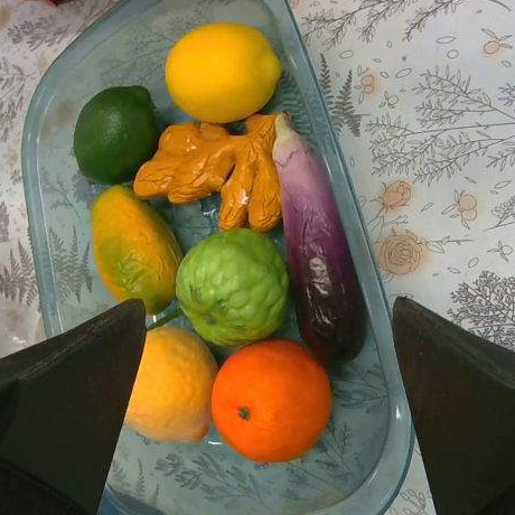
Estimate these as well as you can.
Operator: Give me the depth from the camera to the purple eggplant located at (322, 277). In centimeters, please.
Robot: Close to 26 cm.
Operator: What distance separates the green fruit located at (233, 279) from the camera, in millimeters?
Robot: I'd say 254 mm.
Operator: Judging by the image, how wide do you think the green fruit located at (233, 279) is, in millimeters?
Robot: Around 68 mm, I'd say.
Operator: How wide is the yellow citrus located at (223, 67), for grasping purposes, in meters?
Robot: I'd estimate 0.08 m.
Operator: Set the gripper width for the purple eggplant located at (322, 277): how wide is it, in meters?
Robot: I'd estimate 0.04 m.
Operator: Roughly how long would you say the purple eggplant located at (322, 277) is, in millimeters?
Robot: It's 148 mm long.
